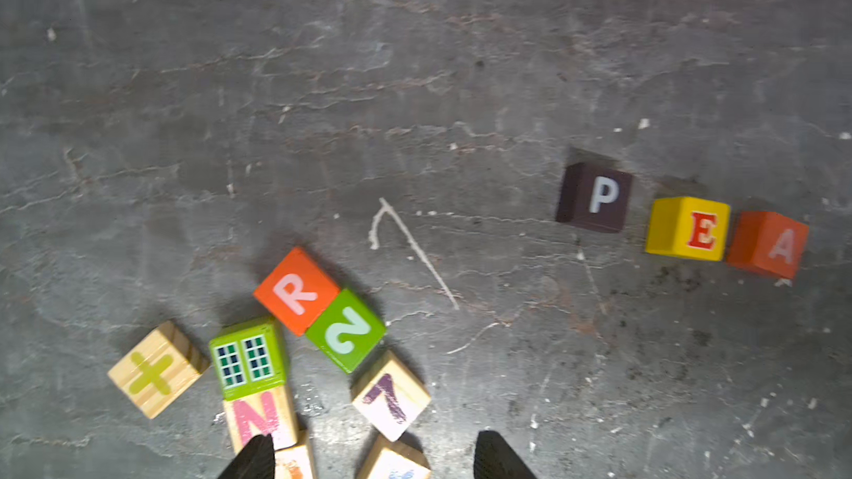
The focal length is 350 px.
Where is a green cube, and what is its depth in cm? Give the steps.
Position in the image: (346, 331)
Edge pixels: (326, 355), (367, 308)
Apparent size = sqrt((367 - 326)^2 + (355 - 308)^2) = 62 px
True size: about 2.9 cm
Depth = focal length * true size / apparent size = 350 * 2.9 / 62 = 16.4 cm
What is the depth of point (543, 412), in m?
0.202
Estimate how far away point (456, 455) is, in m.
0.197
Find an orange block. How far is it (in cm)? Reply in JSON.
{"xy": [769, 238], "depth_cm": 19.5}
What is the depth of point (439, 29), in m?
0.180
